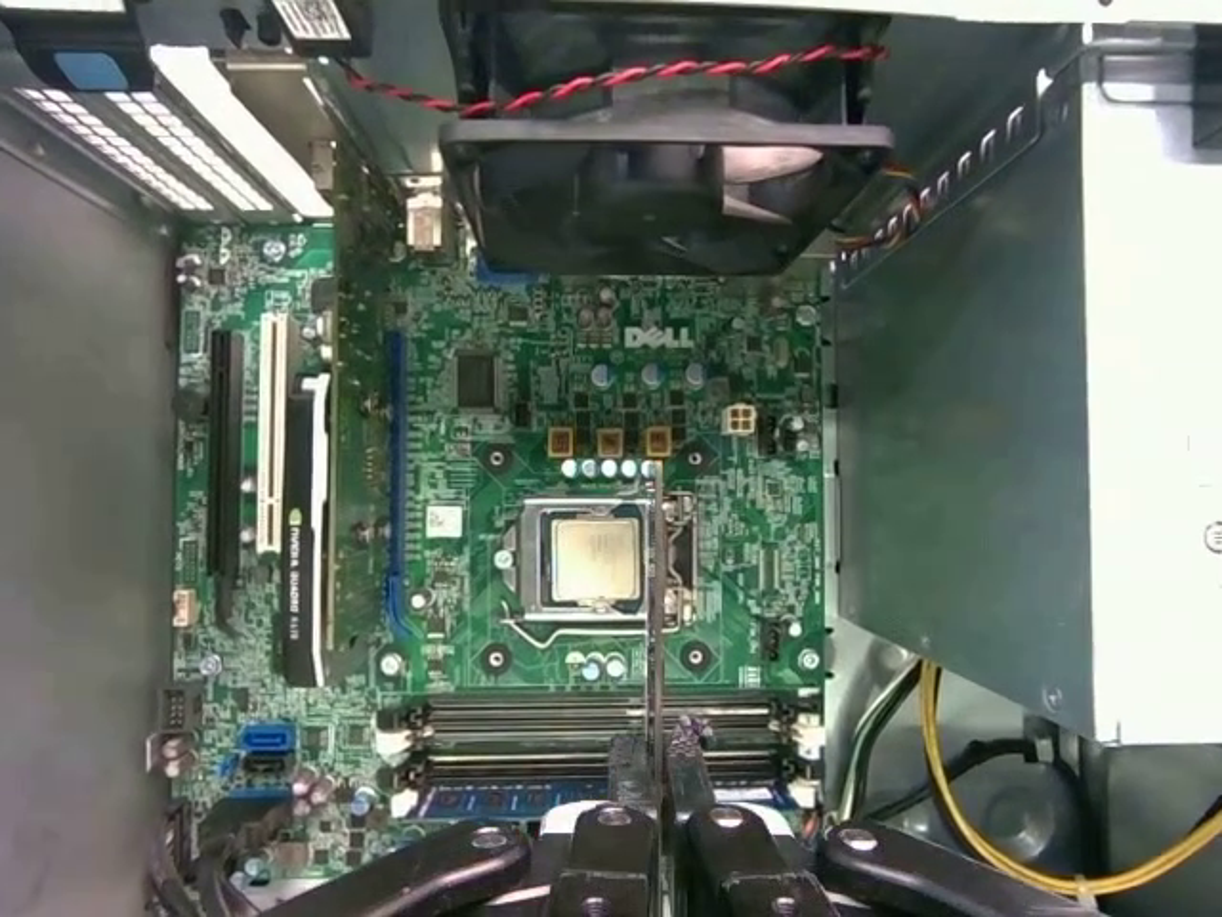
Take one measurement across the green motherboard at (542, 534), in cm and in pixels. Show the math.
Physical span ≈ 24.4 cm
Edge pixels: (176, 521), (821, 545)
Span in pixels = √((821 - 176)² + (545 - 521)²) = 645 px
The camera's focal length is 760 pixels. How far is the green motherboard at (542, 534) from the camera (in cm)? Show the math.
Distance = focal length · physical span / span in pixels = 760 · 24.4 / 645 = 28.8 cm
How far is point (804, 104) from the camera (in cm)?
15.4
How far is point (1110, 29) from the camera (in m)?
0.145
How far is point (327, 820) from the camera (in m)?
0.278
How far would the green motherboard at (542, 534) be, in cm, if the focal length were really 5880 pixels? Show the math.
Distance = focal length · physical span / span in pixels = 5880 · 24.4 / 645 = 222.4 cm
